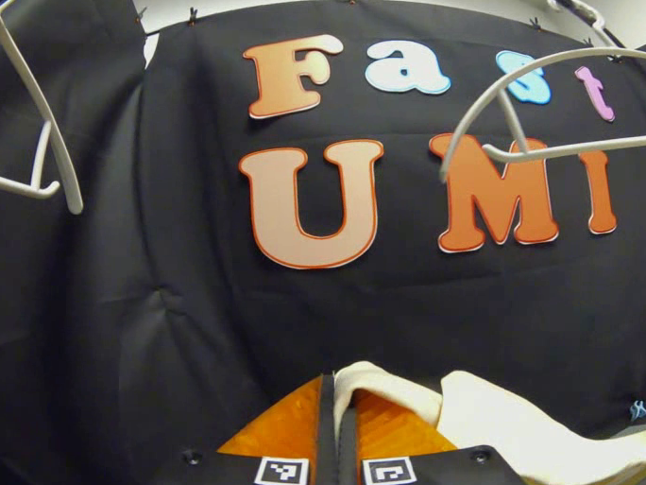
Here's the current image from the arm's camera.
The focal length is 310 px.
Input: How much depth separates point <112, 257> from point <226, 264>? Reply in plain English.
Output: About 16.4 centimeters further away.
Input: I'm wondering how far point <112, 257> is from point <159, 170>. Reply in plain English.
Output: Around 28.2 centimeters, point to point.
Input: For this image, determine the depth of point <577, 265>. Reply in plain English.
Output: It's 60.3 centimeters away.
